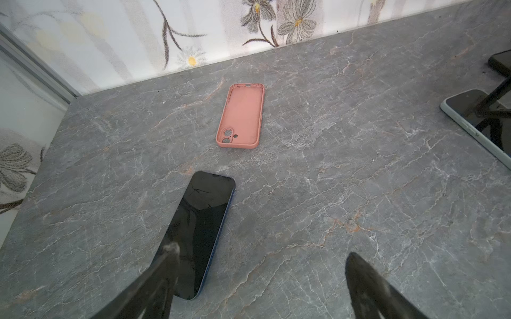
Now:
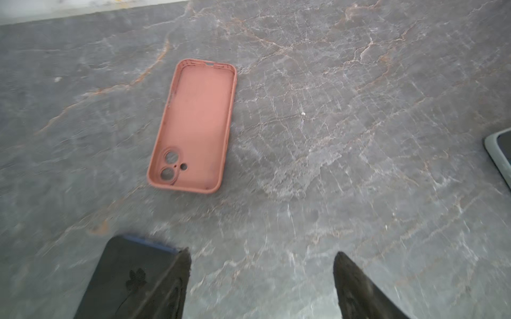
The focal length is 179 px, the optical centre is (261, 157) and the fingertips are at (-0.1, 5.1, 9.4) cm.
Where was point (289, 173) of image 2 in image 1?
[301, 135]
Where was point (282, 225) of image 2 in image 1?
[300, 163]
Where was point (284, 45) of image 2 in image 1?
[292, 71]
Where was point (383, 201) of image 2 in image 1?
[369, 146]
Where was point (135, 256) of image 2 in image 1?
[209, 181]
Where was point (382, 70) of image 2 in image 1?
[359, 76]
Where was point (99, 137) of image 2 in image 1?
[186, 126]
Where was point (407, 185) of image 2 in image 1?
[386, 136]
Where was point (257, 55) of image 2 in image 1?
[276, 78]
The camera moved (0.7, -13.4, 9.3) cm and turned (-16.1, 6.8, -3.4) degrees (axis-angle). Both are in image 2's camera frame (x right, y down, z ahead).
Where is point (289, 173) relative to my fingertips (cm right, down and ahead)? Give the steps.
In image 1: (301, 135)
Lens distortion: small
Without the rotation = (301, 135) rotated by (16.1, -6.8, 3.4) degrees = (284, 84)
Disparity in y = 84 − 173 = -89 px
Pixels from centre = 84 − 157 = -73 px
Depth = (focal length × move down − pixels from centre × move ahead) ÷ disparity = (179 × (-13.4) − (-73) × 9.3) ÷ (-89) = (-2398.6 − (-678.9)) ÷ (-89) = -1719.7 ÷ (-89) = 19.3 cm
Right of the camera = (x − centre x) × depth ÷ focal length = (289 − 261) × 19.3 ÷ 179 = 3.0 cm
Down from the camera = (y − centre y) × depth ÷ focal length = (173 − 157) × 19.3 ÷ 179 = 1.7 cm
From the fingertips = (right, down, depth) − fingertips = (3.0, 1.7, 19.3) − (-0.1, 5.1, 9.4) = (3.1, -3.4, 9.9) cm
If I closed now, would that point be between the fingertips? no
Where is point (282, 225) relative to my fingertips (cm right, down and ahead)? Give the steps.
In image 1: (300, 163)
Lens distortion: small
Without the rotation = (300, 163) rotated by (16.1, -6.8, 3.4) degrees = (280, 114)
Disparity in y = 114 − 225 = -111 px
Pixels from centre = 114 − 157 = -43 px
Depth = (focal length × move down − pixels from centre × move ahead) ÷ disparity = (179 × (-13.4) − (-43) × 9.3) ÷ (-111) = (-2398.6 − (-399.9)) ÷ (-111) = -1998.7 ÷ (-111) = 18.0 cm
Right of the camera ≈ 2.1 cm
Down from the camera ≈ 6.5 cm
From the fingertips = (right, down, depth) − fingertips = (2.1, 6.5, 18.0) − (-0.1, 5.1, 9.4) = (2.2, 1.4, 8.6) cm
If I closed now, would that point be between the fingertips? no
